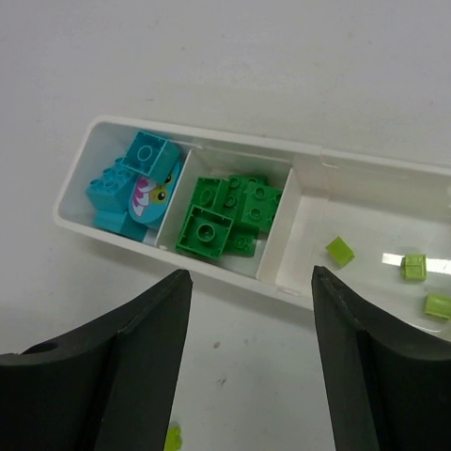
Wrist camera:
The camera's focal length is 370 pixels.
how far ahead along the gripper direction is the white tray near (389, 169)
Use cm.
9
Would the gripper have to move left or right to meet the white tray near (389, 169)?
right
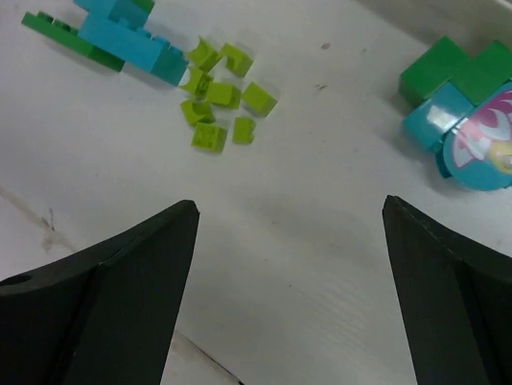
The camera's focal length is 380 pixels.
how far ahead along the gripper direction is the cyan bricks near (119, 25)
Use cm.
14
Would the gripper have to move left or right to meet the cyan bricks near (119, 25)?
left
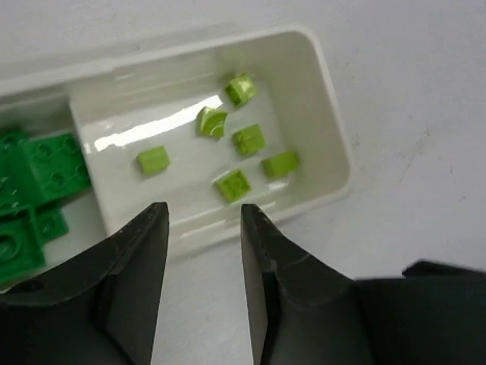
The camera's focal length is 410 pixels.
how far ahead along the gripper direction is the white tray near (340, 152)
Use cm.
7
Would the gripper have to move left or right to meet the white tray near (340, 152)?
right
